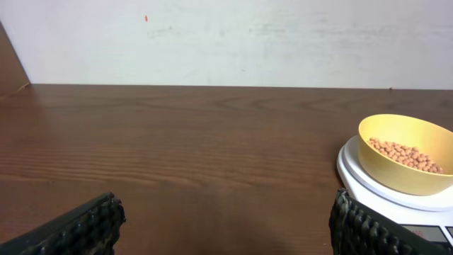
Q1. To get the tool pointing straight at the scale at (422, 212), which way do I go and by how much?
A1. Right: 22.0 cm; down: 12.7 cm.

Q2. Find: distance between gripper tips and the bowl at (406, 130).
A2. 33.4 cm.

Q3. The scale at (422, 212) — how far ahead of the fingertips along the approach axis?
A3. 11.9 cm.

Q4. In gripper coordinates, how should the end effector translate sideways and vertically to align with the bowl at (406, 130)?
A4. Right: 24.8 cm; down: 7.1 cm.

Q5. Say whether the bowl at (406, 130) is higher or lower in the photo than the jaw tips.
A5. Higher.

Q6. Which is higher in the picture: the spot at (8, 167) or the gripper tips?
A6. The spot at (8, 167).

